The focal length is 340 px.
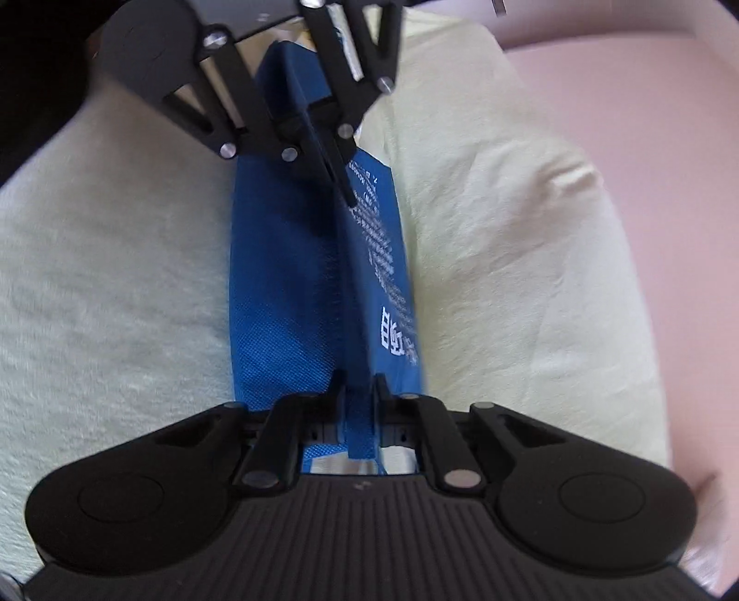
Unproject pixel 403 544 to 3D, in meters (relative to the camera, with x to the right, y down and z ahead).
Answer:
(0.006, 0.037, 0.041)

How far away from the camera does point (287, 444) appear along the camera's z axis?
6.9 centimetres

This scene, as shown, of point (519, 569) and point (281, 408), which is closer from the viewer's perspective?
point (519, 569)

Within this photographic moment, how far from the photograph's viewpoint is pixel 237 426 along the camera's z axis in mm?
77

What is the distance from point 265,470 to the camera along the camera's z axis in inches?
2.29

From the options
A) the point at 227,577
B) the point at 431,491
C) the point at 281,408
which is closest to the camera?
the point at 227,577

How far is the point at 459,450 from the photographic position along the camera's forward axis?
66 mm

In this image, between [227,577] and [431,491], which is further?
[431,491]

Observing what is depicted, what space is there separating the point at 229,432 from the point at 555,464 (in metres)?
0.072

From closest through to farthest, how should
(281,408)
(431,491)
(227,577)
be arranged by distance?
1. (227,577)
2. (431,491)
3. (281,408)

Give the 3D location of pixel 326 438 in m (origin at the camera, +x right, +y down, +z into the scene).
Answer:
(-0.010, 0.042, 0.096)

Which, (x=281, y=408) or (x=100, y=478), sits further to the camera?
(x=281, y=408)

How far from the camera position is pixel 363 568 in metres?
0.037

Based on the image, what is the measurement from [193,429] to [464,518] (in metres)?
0.065

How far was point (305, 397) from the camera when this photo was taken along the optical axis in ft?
0.321

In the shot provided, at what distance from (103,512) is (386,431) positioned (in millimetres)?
78

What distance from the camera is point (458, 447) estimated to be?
0.221ft

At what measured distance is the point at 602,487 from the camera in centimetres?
4.5

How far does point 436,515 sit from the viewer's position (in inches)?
1.87

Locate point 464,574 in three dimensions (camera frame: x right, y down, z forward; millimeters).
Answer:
(14, 38, 34)

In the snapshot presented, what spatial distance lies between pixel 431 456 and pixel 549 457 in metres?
0.025

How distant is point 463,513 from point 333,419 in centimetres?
5.6

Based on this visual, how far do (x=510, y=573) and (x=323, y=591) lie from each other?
0.026 meters
